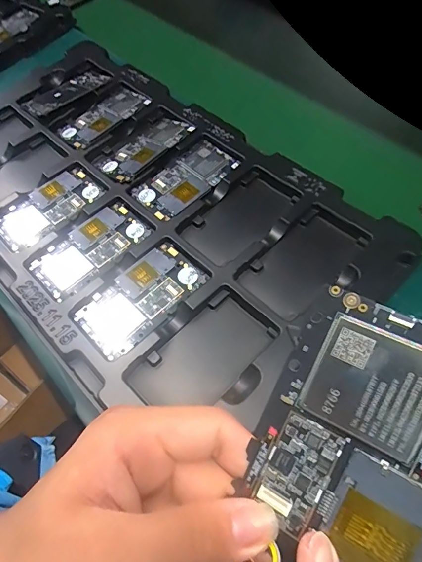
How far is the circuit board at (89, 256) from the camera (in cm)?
40.6
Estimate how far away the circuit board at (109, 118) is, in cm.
50.3
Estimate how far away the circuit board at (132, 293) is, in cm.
37.2
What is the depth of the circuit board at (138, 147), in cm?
47.2
